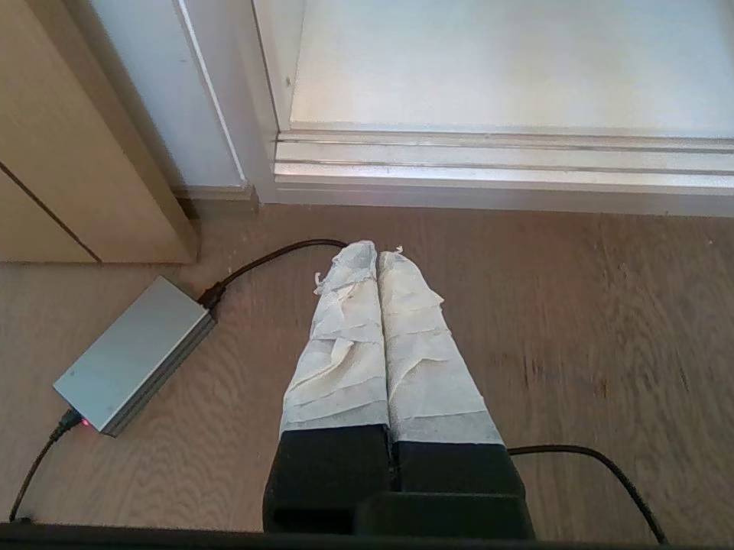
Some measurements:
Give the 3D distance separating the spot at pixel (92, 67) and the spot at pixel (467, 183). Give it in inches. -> 22 in
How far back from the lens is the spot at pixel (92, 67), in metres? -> 0.45 m
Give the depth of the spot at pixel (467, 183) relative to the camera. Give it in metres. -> 0.81 m
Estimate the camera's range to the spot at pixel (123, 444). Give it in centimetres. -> 66 cm
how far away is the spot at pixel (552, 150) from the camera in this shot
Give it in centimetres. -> 82 cm
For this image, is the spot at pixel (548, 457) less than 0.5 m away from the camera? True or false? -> false
